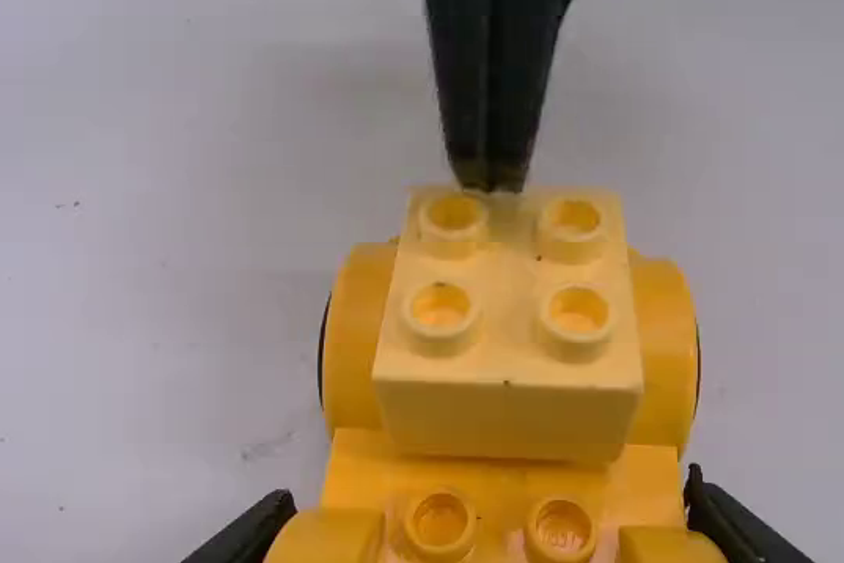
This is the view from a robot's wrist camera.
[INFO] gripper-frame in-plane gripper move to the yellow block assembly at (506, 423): right by 0.2 centimeters and up by 2.5 centimeters
